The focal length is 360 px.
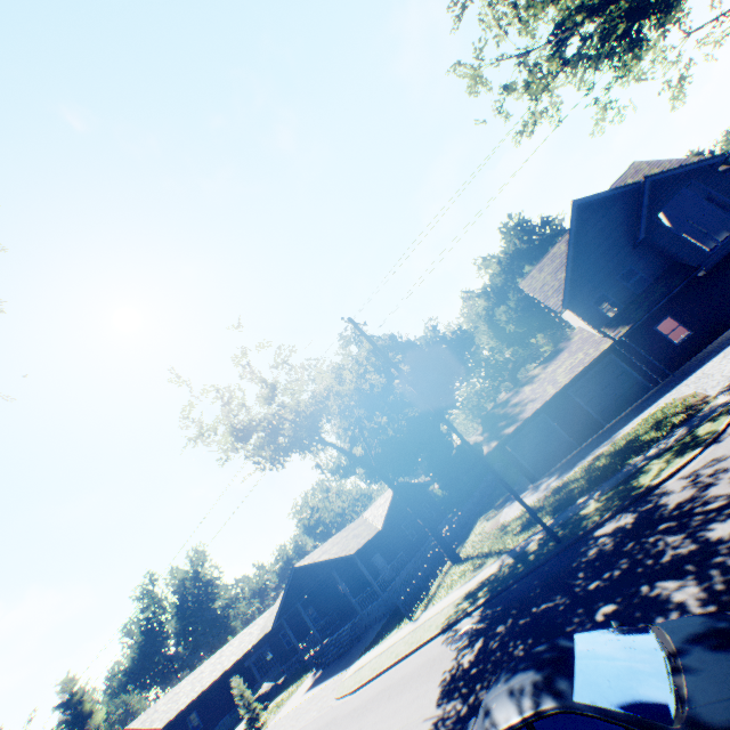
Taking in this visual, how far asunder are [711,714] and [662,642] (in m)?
1.11

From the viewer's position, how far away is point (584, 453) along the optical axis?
2127 centimetres

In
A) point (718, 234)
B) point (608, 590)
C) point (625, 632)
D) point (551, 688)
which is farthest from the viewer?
point (718, 234)

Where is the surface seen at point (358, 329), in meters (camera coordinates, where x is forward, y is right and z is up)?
(16.66, -0.29, 1.64)

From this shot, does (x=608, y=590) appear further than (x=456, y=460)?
No

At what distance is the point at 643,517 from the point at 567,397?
49.6ft

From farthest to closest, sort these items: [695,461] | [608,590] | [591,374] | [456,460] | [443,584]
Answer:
[456,460] > [591,374] > [443,584] > [695,461] > [608,590]

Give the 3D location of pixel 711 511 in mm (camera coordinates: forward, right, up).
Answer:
(8094, 7676, -3250)

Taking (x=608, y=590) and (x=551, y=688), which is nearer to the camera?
(x=551, y=688)

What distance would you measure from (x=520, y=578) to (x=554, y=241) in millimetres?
59636

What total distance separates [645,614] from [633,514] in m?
4.44

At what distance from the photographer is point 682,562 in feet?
24.3

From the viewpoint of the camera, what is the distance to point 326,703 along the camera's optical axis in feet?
59.8

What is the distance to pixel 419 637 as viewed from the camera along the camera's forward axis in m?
15.7

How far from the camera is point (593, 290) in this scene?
76.1 ft

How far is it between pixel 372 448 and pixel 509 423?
1028 cm

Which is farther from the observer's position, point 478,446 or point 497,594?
point 478,446

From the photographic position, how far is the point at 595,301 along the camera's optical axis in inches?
1243

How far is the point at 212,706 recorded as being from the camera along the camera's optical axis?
38.0m

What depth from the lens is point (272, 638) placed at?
3747 centimetres

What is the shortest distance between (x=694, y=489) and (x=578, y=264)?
18.0 m

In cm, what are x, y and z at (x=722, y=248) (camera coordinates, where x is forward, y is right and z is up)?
(1933, 1894, 619)

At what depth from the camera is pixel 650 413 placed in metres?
17.9
